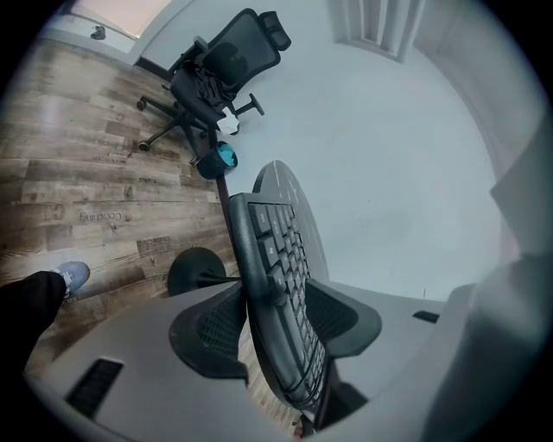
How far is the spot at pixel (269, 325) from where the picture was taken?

Maybe 7.6cm.

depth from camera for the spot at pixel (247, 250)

About 9.3cm.

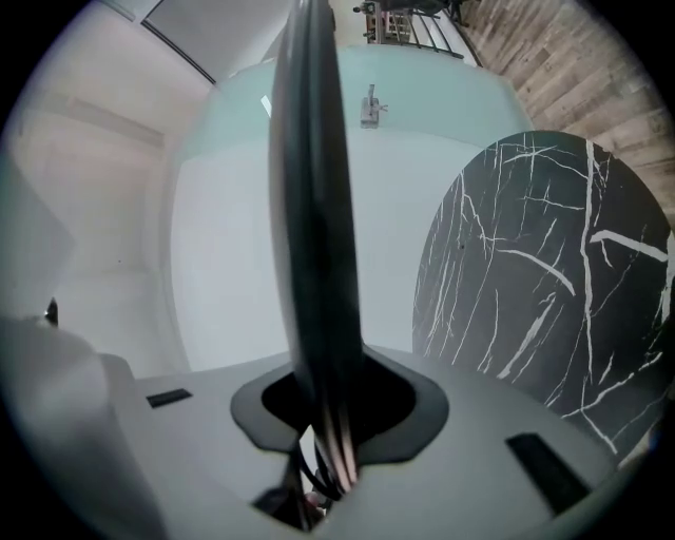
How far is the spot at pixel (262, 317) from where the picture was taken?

Maybe 86.0cm.

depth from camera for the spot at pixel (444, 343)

About 39.3cm.

